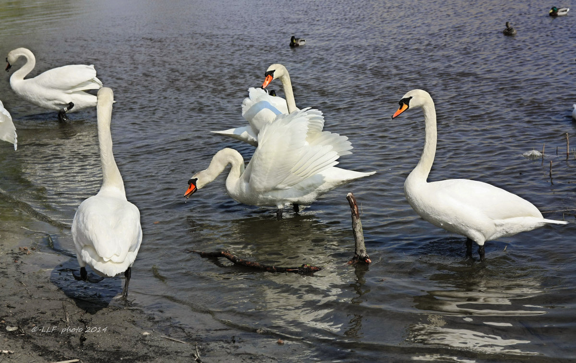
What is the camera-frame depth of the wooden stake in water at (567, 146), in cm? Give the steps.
Opposite edges: (567, 132), (568, 160)
Real size across the line of sight ≈ 35.5 cm
Size in pixels = √((568 − 567)² + (160 − 132)²) = 28 px
Focal length ≈ 590 px
Distance = focal length × real size / size in pixels = 590 × 35.5 / 28 = 748.0 cm
